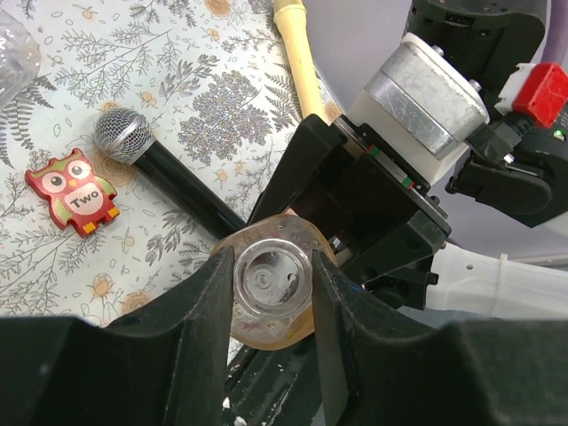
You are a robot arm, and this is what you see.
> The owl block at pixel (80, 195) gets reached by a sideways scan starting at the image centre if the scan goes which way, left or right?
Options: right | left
left
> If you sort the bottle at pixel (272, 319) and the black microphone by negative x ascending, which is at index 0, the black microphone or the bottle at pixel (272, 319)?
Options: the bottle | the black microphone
the bottle
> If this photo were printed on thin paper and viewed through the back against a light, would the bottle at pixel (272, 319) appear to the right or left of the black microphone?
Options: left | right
left
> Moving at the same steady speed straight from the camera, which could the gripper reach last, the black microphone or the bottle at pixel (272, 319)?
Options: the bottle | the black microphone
the black microphone
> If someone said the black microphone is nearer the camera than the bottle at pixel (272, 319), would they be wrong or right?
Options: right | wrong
wrong
